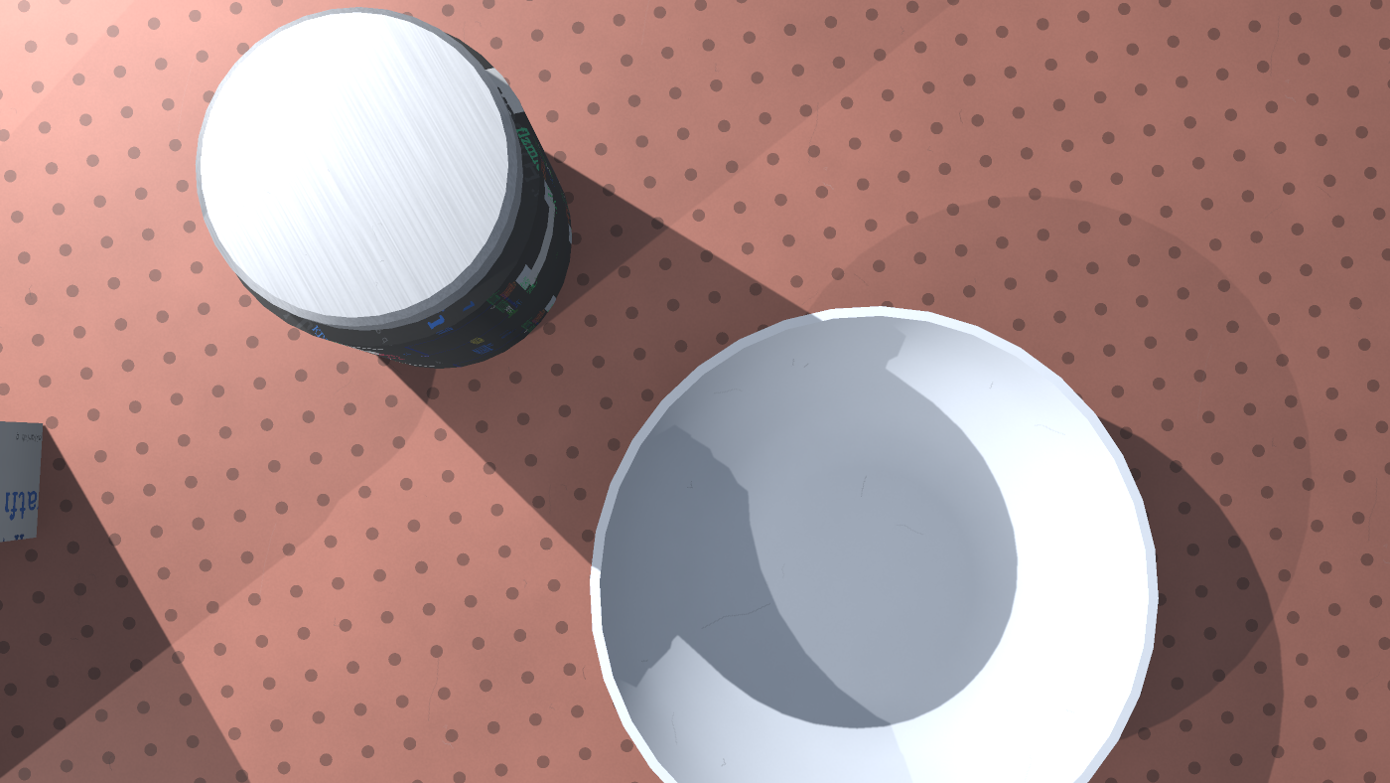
What is the direct line distance between the bowl located at 874,563 and the jar located at 383,190 in centimetres? Answer: 20.5
Tell me if the bowl located at 874,563 is beyond 100 cm from the camera. Answer yes or no. Answer: No.
Can you tell how far the jar located at 383,190 is from the camera in centimetres? Answer: 33.4
How much further away from here is the point at 260,31 than the point at 288,105 in centimetres? Answer: 12.3
